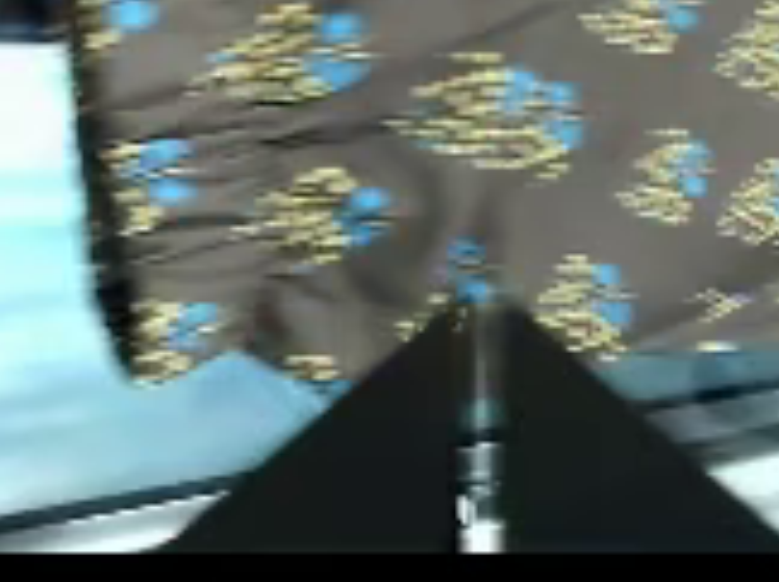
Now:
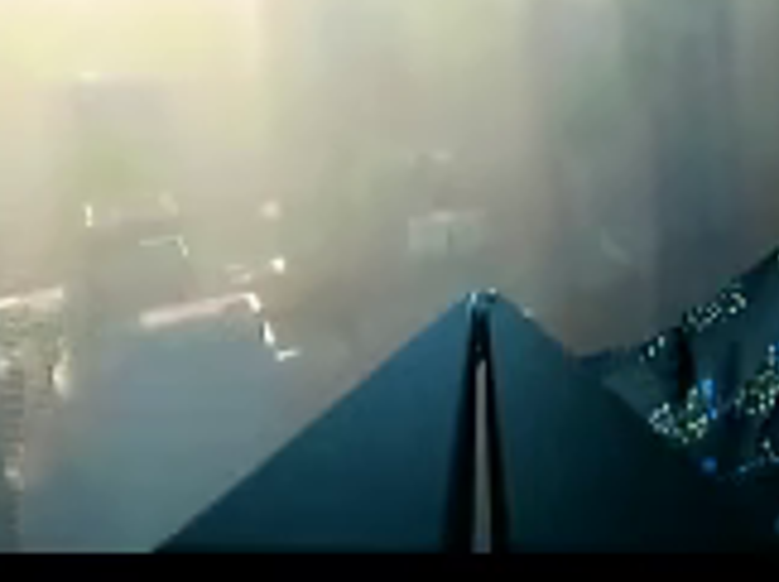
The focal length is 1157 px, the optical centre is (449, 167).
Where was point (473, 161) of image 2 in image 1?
out of view
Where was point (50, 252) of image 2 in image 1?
out of view
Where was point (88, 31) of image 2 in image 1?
out of view
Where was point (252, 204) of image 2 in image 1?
out of view
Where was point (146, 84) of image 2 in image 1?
out of view
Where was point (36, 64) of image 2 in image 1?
out of view
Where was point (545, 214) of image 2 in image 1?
out of view
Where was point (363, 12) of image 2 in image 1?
out of view
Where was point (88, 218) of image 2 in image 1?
out of view
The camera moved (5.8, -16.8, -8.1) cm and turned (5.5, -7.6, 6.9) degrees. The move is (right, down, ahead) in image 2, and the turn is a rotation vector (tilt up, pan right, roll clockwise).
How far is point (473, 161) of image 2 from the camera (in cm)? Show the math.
In image 1: out of view, so can't triangulate
Estimated depth: about 40.0 cm
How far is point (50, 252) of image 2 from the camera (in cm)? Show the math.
In image 1: out of view, so can't triangulate
Estimated depth: about 34.6 cm
